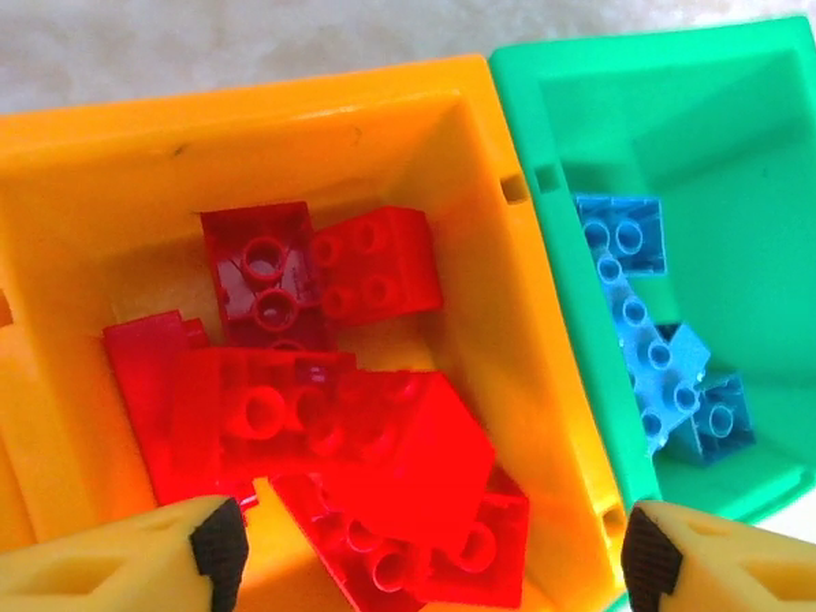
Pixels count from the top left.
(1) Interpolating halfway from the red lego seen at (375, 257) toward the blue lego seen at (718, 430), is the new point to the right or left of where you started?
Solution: Right.
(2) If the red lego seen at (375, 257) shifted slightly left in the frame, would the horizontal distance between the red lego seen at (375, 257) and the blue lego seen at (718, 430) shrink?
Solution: No.
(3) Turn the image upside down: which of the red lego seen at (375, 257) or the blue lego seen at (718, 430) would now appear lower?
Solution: The red lego.
